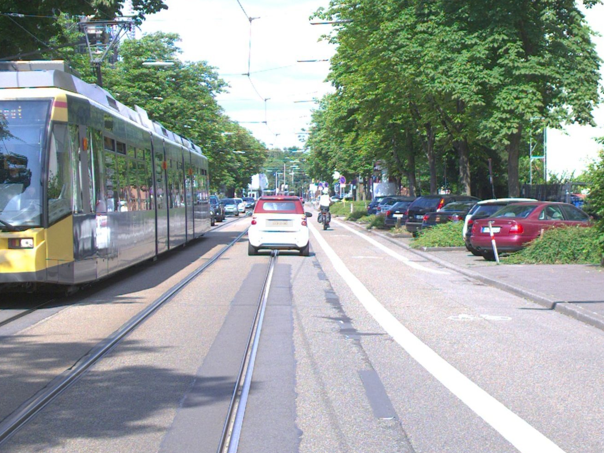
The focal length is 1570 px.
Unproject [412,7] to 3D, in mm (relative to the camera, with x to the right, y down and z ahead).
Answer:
(3599, -7062, 50837)

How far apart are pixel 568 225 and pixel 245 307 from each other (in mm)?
17108

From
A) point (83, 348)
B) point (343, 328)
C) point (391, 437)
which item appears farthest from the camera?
point (343, 328)

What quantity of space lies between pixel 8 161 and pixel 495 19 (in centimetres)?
2215

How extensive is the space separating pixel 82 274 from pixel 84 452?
40.6ft

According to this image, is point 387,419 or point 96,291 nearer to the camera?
point 387,419

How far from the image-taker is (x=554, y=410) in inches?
441

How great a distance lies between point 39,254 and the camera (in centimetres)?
2088

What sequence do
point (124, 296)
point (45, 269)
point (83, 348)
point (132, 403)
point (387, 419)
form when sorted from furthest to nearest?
point (124, 296), point (45, 269), point (83, 348), point (132, 403), point (387, 419)

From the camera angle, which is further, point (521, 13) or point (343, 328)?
point (521, 13)

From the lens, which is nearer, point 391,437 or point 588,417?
point 391,437

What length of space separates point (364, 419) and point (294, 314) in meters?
9.29

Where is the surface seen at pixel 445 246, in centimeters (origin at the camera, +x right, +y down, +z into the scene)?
(403, 56, 4435)

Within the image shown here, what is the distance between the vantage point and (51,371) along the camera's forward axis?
540 inches

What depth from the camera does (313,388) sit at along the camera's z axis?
1246 centimetres

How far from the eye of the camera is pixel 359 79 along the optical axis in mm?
74464

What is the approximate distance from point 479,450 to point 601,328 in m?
9.72

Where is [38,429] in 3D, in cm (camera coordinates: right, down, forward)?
(-174, 133, 1034)

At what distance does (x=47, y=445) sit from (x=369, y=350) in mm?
6430

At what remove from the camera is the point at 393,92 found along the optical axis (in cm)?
7101

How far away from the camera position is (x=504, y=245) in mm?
33761

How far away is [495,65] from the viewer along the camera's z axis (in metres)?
44.8

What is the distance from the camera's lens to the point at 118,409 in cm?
1131
